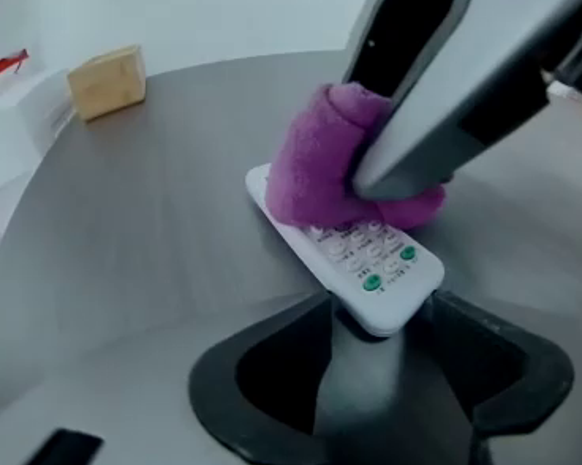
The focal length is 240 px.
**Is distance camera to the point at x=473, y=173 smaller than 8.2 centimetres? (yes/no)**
no

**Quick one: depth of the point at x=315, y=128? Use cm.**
9.3 centimetres

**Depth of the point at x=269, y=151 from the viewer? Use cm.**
21.5 centimetres

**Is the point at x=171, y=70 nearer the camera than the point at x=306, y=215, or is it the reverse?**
the point at x=306, y=215

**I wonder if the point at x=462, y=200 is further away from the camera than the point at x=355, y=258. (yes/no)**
yes

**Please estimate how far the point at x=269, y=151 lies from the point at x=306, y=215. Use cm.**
12.3 centimetres

